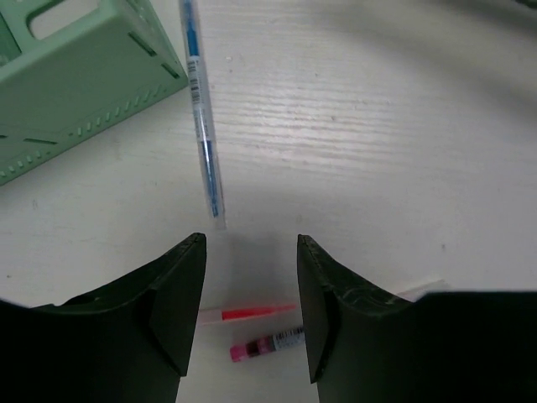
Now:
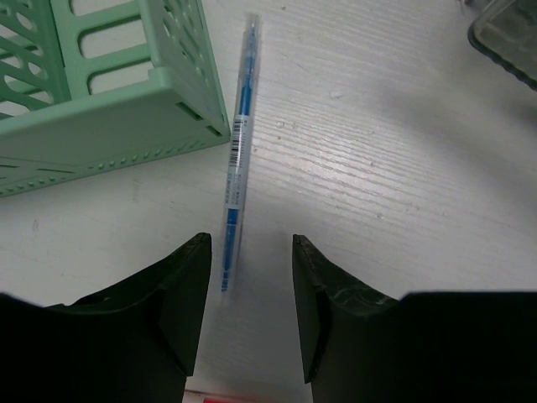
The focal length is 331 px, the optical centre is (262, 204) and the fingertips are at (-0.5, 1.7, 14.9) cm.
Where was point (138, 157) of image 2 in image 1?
[111, 116]
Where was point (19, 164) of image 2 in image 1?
[8, 133]
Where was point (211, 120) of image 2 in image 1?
[164, 56]
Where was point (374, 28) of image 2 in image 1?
out of view
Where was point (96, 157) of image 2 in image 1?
[73, 119]
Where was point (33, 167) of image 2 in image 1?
[20, 136]
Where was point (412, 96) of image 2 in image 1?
[335, 5]
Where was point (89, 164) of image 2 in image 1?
[68, 130]
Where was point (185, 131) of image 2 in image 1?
[144, 74]
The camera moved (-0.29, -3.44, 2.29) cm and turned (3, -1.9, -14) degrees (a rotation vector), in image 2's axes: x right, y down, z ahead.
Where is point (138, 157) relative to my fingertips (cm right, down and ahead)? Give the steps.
Match in image 1: (111, 116)
Lens distortion: small
Corrected for the turn = (111, 116) rotated by (-3, 1.9, 14) degrees = (149, 104)
Disparity in y = 104 - 157 = -53 px
Pixels from centre = 104 - 204 = -100 px
Depth = (focal length * move down - pixels from centre * move ahead) / disparity = (331 * (-3.44) - (-100) * 2.29) / (-53) = (-1138.64 - (-229)) / (-53) = -909.64 / (-53) = 17.2 cm
Right of the camera = (x - centre x) * depth / focal length = (138 - 262) * 17.2 / 331 = -6.4 cm
Down from the camera = (y - centre y) * depth / focal length = (157 - 204) * 17.2 / 331 = -2.4 cm
From the fingertips = (right, down, depth) - fingertips = (-6.4, -2.4, 17.2) - (-0.5, 1.7, 14.9) = (-5.9, -4.1, 2.3) cm
Would closing now pinch that exact spot? no
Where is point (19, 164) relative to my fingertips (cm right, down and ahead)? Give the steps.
Match in image 1: (8, 133)
Lens distortion: small
Corrected for the turn = (8, 133) rotated by (-3, 1.9, 14) degrees = (50, 97)
Disparity in y = 97 - 164 = -67 px
Pixels from centre = 97 - 204 = -107 px
Depth = (focal length * move down - pixels from centre * move ahead) / disparity = (331 * (-3.44) - (-107) * 2.29) / (-67) = (-1138.64 - (-245.03)) / (-67) = -893.61 / (-67) = 13.3 cm
Right of the camera ~ -9.9 cm
Down from the camera ~ -1.6 cm
From the fingertips = (right, down, depth) - fingertips = (-9.9, -1.6, 13.3) - (-0.5, 1.7, 14.9) = (-9.4, -3.3, -1.6) cm
Would closing now pinch that exact spot? no
